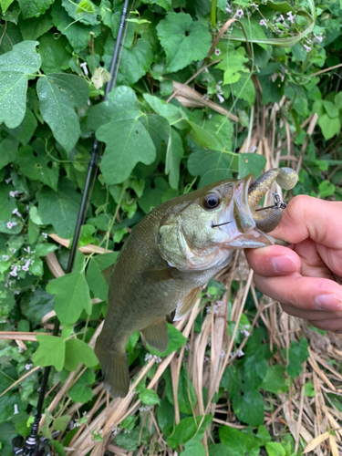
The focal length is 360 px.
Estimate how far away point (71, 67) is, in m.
0.409
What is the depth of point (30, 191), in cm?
46.6
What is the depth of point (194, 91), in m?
0.475
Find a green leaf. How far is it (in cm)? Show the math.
Location: (62, 106)
Opposite edges: (59, 73), (67, 151)
Span in pixels = √((67 − 59)² + (151 − 73)²) = 78 px
Real span ≈ 8.0 cm
Distance from the camera = focal length × real span / span in pixels = 360 × 8.0 / 78 = 36.9 cm
